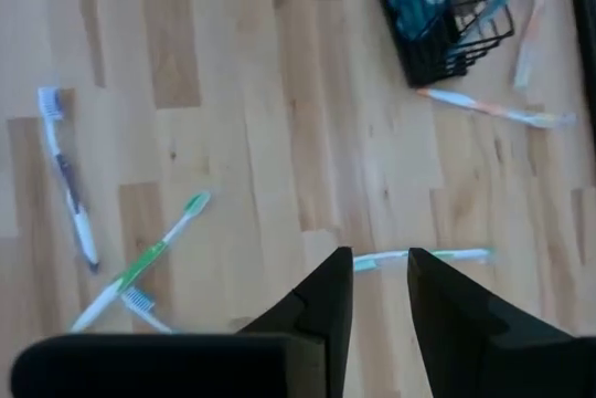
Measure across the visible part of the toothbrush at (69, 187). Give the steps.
Real span ≈ 17.5 cm
Endpoints: (45, 87), (88, 266)
Span in pixels = √((88 − 45)² + (266 − 87)²) = 184 px
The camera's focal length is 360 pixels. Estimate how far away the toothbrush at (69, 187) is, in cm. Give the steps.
Distance = focal length × real span ÷ span in pixels = 360 × 17.5 ÷ 184 = 34.2 cm
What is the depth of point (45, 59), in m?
0.349
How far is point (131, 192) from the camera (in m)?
0.358
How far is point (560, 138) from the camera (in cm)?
46.7
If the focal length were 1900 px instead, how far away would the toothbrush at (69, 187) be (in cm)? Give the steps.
Distance = focal length × real span ÷ span in pixels = 1900 × 17.5 ÷ 184 = 180.7 cm
